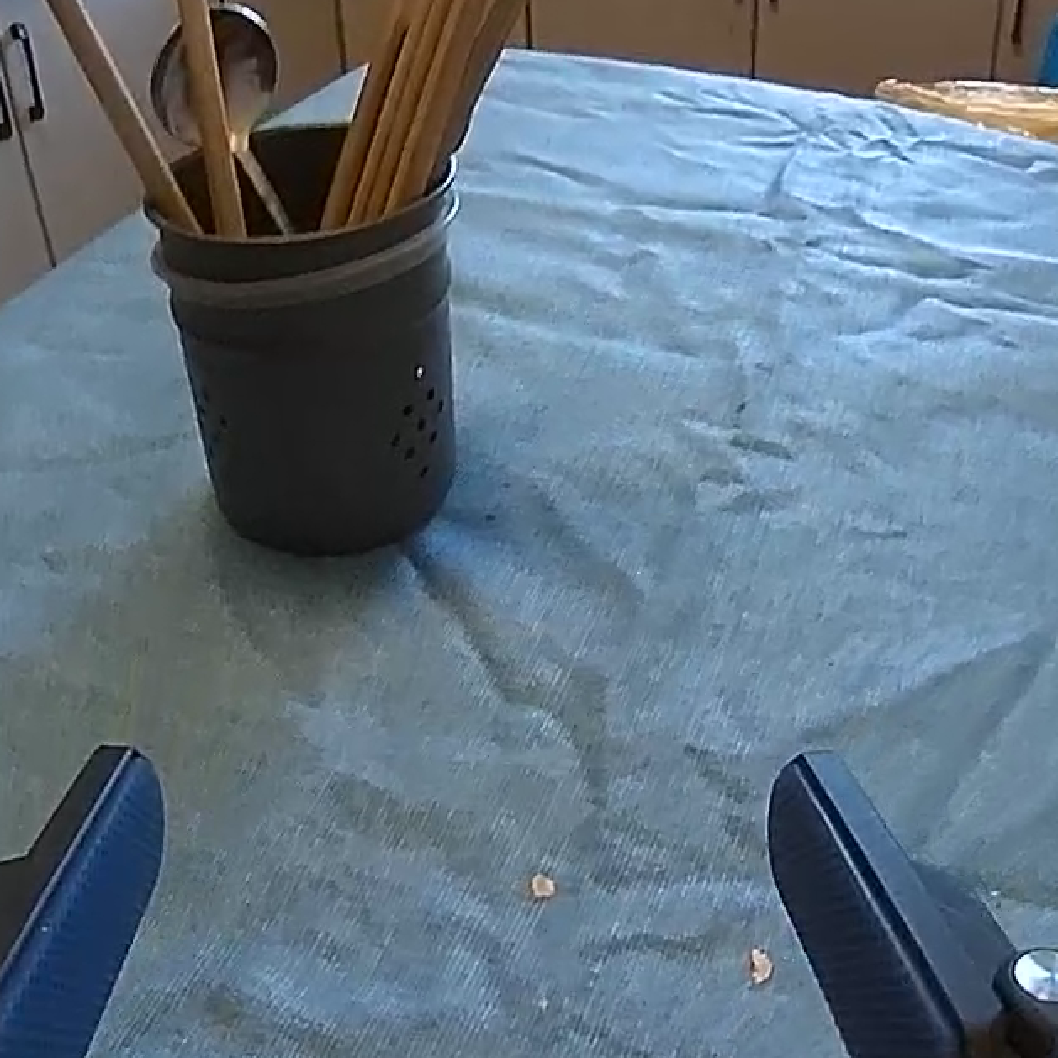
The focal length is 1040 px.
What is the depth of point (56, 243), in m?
1.231
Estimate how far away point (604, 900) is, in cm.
20.8
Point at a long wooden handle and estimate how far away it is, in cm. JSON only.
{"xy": [197, 31], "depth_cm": 24.2}
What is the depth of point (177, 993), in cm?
19.2
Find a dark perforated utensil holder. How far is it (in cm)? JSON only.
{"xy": [318, 342], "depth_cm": 24.7}
